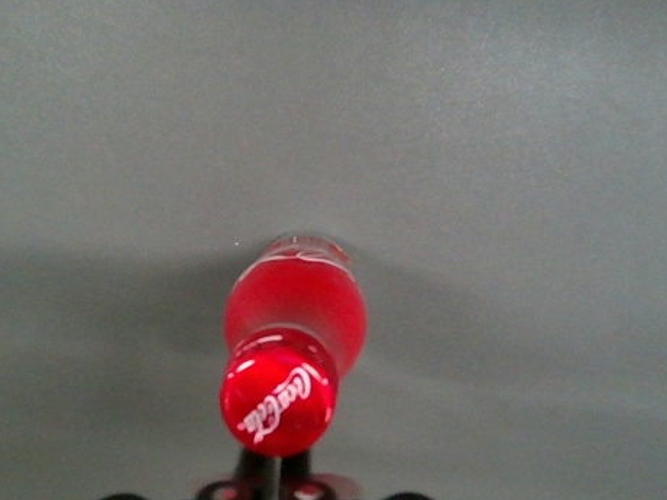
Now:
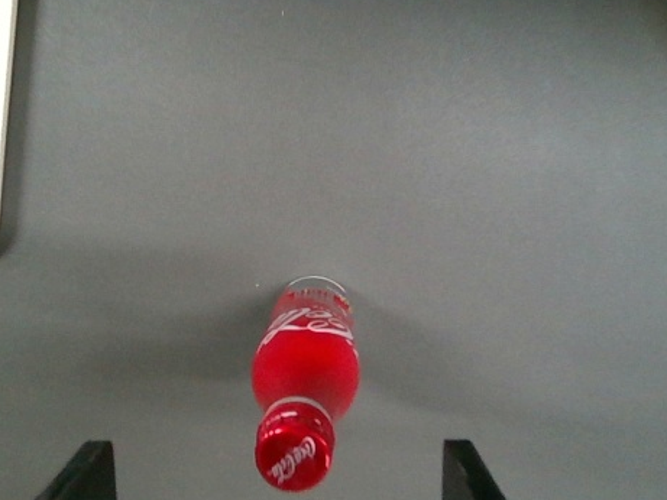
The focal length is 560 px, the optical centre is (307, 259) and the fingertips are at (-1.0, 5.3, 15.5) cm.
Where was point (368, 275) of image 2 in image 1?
[371, 227]
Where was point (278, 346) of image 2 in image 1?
[258, 275]
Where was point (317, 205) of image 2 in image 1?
[306, 145]
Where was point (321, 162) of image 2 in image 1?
[310, 91]
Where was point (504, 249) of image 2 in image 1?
[532, 192]
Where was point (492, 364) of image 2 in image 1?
[522, 332]
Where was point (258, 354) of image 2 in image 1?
[233, 291]
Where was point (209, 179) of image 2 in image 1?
[174, 116]
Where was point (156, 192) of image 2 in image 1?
[113, 134]
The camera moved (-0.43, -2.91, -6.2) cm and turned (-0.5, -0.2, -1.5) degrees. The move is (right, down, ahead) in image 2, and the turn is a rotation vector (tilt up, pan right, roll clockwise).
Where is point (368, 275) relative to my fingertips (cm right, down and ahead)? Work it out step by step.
Same point in image 1: (371, 227)
Lens distortion: small
With the camera's turn undone = (371, 227) rotated by (0.5, 0.2, 1.5) degrees = (374, 224)
Disparity in y = 224 - 275 = -51 px
Pixels from centre = 224 - 259 = -35 px
Depth = (focal length * move down - pixels from centre * move ahead) / disparity = (560 * (-2.91) - (-35) * (-6.2)) / (-51) = (-1629.6 - 217) / (-51) = -1846.6 / (-51) = 36.2 cm
Right of the camera = (x - centre x) * depth / focal length = (368 - 307) * 36.2 / 560 = 3.9 cm
Down from the camera = (y - centre y) * depth / focal length = (275 - 259) * 36.2 / 560 = 1.0 cm
From the fingertips = (right, down, depth) - fingertips = (3.9, 1.0, 36.2) - (-1.0, 5.3, 15.5) = (4.9, -4.3, 20.7) cm
Between the fingers? no
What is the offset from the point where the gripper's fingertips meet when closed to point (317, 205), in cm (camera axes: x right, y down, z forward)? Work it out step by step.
Same point in image 1: (306, 145)
Lens distortion: small
With the camera's turn undone = (306, 145) rotated by (0.5, 0.2, 1.5) degrees = (311, 140)
Disparity in y = 140 - 205 = -65 px
Pixels from centre = 140 - 259 = -119 px
Depth = (focal length * move down - pixels from centre * move ahead) / disparity = (560 * (-2.91) - (-119) * (-6.2)) / (-65) = (-1629.6 - 737.8) / (-65) = -2367.4 / (-65) = 36.4 cm
Right of the camera = (x - centre x) * depth / focal length = (317 - 307) * 36.4 / 560 = 0.7 cm
Down from the camera = (y - centre y) * depth / focal length = (205 - 259) * 36.4 / 560 = -3.5 cm
From the fingertips = (right, down, depth) - fingertips = (0.7, -3.5, 36.4) - (-1.0, 5.3, 15.5) = (1.7, -8.8, 20.9) cm
Between the fingers? no
